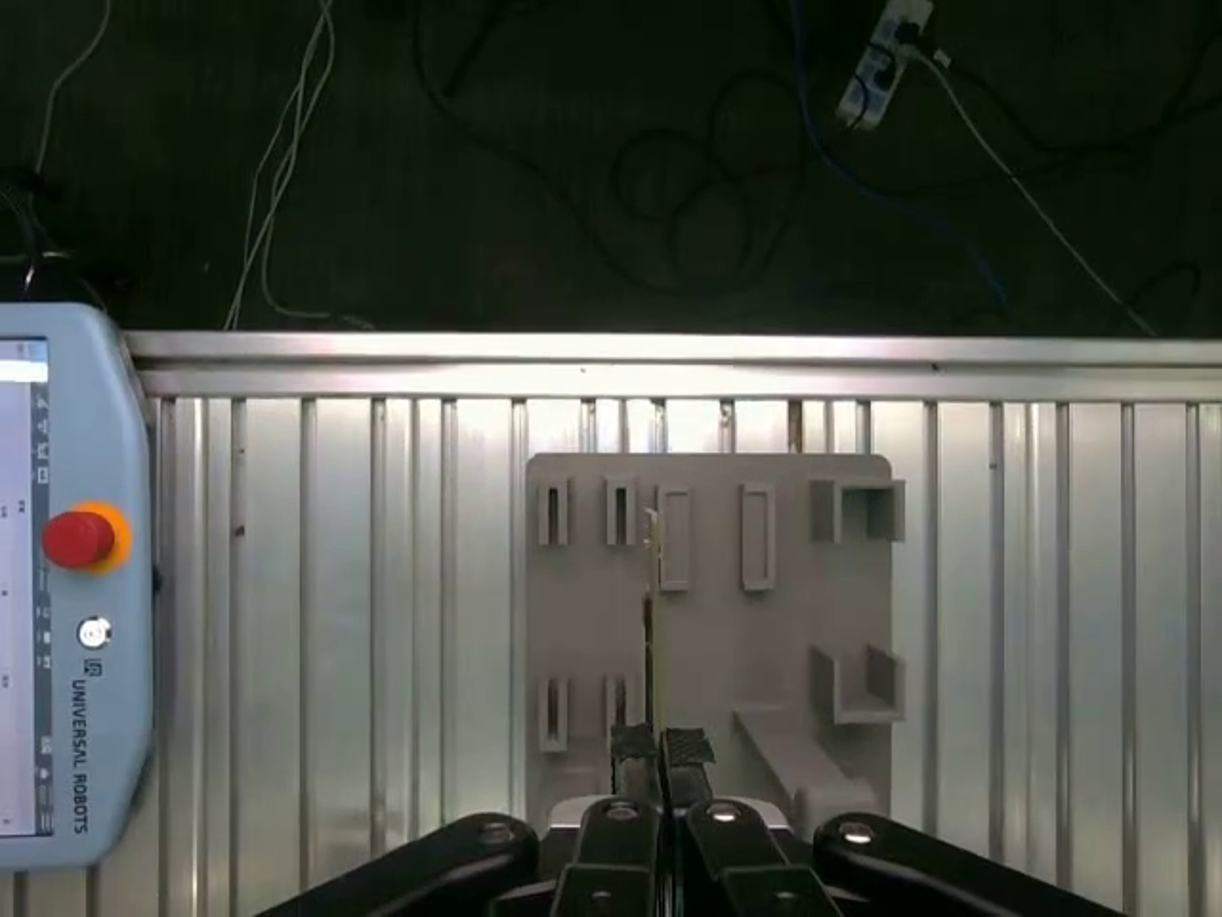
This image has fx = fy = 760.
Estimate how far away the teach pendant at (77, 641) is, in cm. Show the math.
Physical size ≈ 29.3 cm
Opposite edges: (77, 304), (77, 866)
Apparent size = 866 − 304 = 562 px
Depth = focal length × physical size ÷ apparent size = 760 × 29.3 ÷ 562 = 39.6 cm
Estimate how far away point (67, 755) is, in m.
0.389
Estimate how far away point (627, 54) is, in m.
1.268
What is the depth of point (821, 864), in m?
0.106
